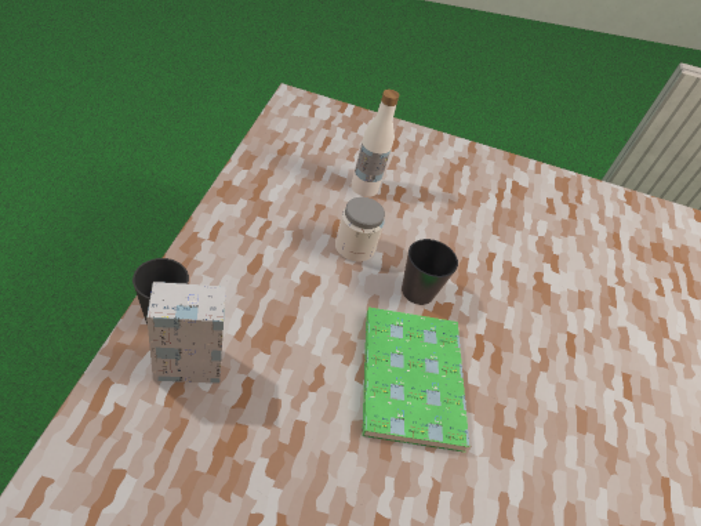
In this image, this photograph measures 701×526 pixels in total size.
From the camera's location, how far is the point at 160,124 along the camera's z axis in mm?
2246

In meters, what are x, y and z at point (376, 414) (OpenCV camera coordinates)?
(0.038, 0.229, 0.904)

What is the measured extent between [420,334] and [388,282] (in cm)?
13.4

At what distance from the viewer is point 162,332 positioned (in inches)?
31.20

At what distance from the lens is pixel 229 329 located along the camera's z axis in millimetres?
974

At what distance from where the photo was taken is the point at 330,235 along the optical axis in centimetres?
116.5

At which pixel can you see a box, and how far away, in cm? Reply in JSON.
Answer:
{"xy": [186, 332], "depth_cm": 79.7}

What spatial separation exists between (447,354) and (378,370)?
0.13 meters

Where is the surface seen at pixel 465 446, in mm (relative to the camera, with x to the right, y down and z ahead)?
(170, 273, 901)

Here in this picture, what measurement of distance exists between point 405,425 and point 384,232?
1.400 feet

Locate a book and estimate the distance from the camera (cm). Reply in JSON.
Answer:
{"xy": [414, 381], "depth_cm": 95.8}

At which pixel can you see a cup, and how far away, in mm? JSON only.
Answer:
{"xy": [431, 263], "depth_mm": 1101}

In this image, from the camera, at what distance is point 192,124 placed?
89.86 inches

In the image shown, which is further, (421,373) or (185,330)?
(421,373)

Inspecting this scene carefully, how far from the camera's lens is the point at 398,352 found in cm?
98.8

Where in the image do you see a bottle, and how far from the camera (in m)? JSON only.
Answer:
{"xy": [376, 148], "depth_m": 1.169}

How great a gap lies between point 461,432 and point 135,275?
54.9 centimetres

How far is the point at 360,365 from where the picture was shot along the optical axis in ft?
3.22

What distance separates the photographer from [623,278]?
1247 mm
